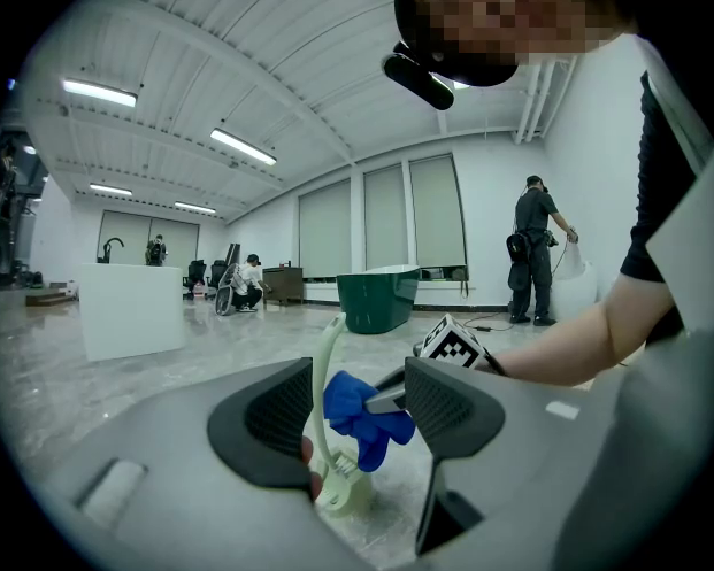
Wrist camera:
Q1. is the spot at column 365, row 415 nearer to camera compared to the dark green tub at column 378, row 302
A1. Yes

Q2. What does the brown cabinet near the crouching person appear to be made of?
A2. Wood

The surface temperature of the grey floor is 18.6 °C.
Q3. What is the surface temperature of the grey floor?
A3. 18.6 °C

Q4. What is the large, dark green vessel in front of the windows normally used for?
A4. Bathing

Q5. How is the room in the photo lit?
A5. The room is lit by bright, elongated white lights on the ceiling.

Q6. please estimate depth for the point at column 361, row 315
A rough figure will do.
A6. Approx. 139 cm

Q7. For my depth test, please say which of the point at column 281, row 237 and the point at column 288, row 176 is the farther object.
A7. The point at column 281, row 237

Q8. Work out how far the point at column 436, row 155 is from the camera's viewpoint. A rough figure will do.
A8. Approx. 228 cm

